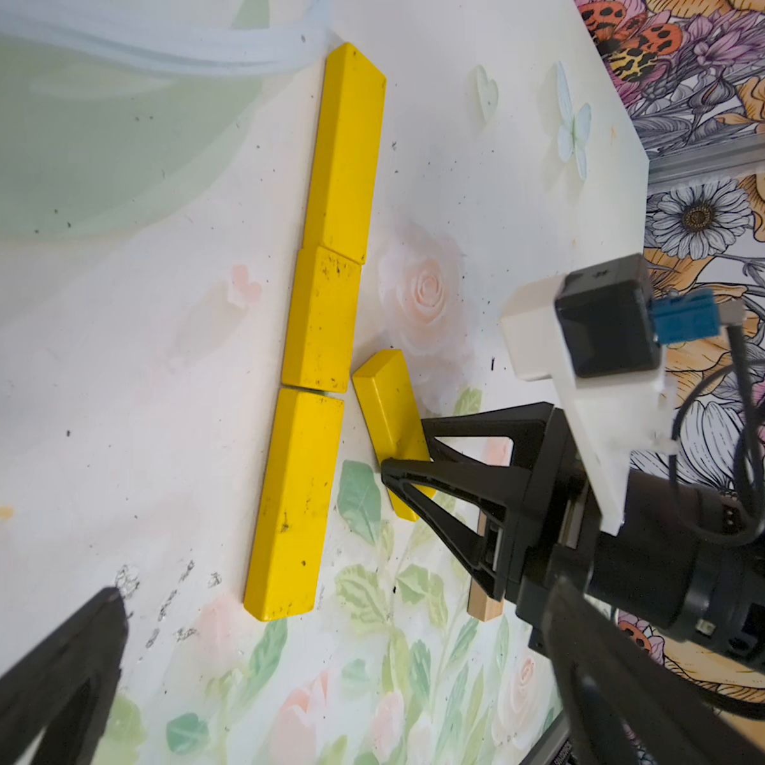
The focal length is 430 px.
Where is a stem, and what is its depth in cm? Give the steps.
Location: (324, 317)
Edge pixels: (313, 389), (332, 251)
Size in the image = √((332 − 313)² + (389 − 251)²) = 139 px
Actual size ≈ 5.8 cm
Depth = focal length × actual size ÷ size in the image = 430 × 5.8 ÷ 139 = 17.9 cm
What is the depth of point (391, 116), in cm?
23.2
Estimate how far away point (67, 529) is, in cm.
13.4
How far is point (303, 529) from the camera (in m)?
0.182
